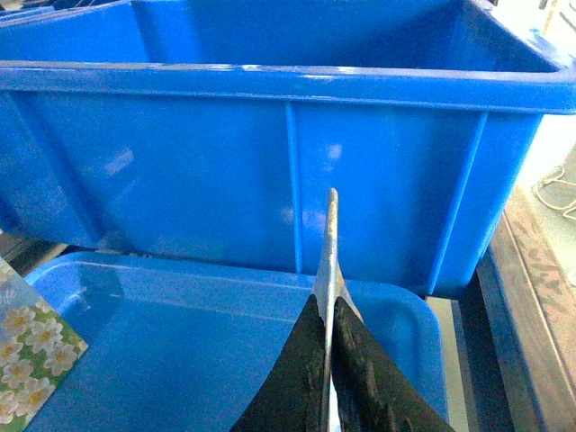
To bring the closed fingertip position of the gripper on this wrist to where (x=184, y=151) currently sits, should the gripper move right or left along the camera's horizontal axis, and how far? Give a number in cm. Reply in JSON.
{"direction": "left", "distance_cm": 7.9}

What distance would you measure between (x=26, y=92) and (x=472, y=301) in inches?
13.34

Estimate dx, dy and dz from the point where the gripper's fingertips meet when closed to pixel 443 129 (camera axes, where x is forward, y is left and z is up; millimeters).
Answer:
(81, -65, 71)

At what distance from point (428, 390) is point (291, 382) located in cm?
16.8

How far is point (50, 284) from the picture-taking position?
29.6 cm

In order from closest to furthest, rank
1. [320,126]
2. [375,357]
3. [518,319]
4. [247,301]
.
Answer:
[375,357]
[320,126]
[518,319]
[247,301]

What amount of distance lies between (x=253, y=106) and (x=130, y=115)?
0.081m

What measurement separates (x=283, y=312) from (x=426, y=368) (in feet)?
0.349

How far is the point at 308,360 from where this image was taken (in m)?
0.072

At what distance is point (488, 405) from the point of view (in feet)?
0.754

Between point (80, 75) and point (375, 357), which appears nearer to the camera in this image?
point (375, 357)

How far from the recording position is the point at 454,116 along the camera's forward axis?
177 millimetres

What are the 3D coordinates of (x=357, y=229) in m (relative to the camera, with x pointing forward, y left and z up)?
(0.238, -0.040, -0.003)

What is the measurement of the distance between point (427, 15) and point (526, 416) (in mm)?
436

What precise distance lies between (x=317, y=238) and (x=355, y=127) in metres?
0.087

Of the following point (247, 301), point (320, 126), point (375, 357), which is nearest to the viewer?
point (375, 357)

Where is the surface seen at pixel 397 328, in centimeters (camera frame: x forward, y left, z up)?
(24.4, -6.8, -7.1)

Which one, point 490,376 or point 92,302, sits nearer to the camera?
point 490,376

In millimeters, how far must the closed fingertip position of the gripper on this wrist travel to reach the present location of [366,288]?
162

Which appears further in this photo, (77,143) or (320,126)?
(77,143)

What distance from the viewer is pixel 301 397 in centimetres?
6.4

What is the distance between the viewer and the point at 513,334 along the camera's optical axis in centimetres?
22.4

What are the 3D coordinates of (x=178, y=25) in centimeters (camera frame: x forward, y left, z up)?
(51.1, 16.9, 28.4)

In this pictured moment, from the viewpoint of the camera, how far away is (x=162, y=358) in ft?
0.849

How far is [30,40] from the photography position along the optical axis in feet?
1.229

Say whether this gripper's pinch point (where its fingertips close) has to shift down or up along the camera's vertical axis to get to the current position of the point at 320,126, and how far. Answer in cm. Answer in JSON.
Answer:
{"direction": "up", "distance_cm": 7.5}

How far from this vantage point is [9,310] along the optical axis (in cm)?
21.6
